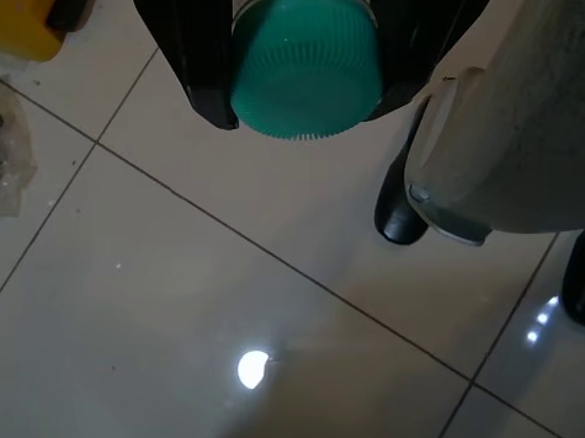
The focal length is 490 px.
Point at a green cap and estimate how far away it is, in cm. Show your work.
Position in the image: (307, 64)
Edge pixels: (232, 60), (378, 60)
Span in pixels = 378 - 232 = 146 px
Real span ≈ 2.5 cm
Distance = focal length * real span / span in pixels = 490 * 2.5 / 146 = 8.4 cm
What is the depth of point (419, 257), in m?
0.574
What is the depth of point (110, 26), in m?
0.705
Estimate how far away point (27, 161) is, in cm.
68.7
